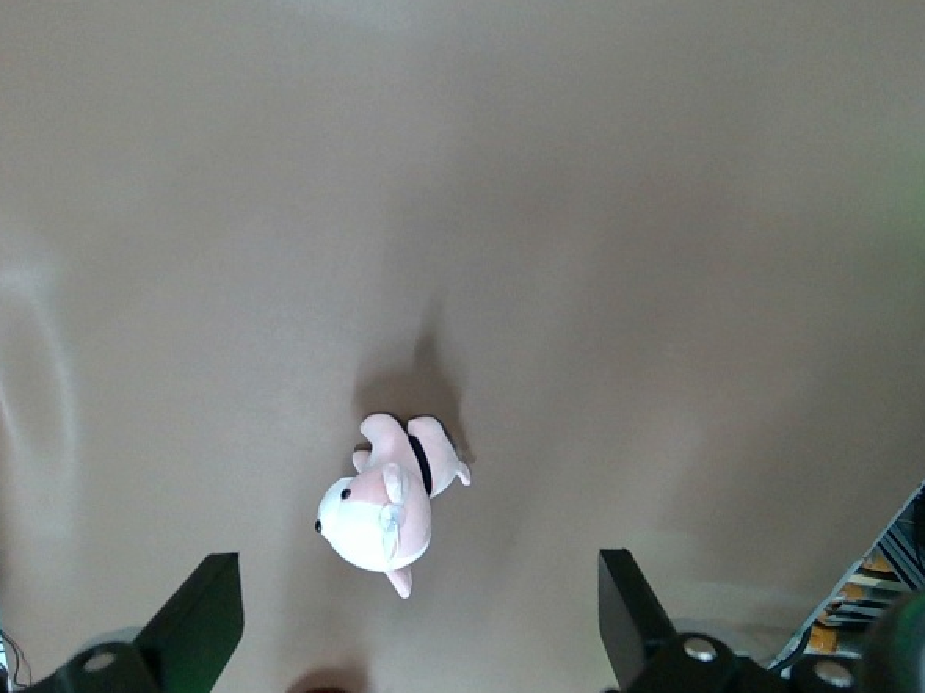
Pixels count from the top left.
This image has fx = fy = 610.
With the gripper as reference, the pink toy at (373, 516) sits to the left.
In this image, the depth of the pink toy at (373, 516) is roughly 57.8 cm.
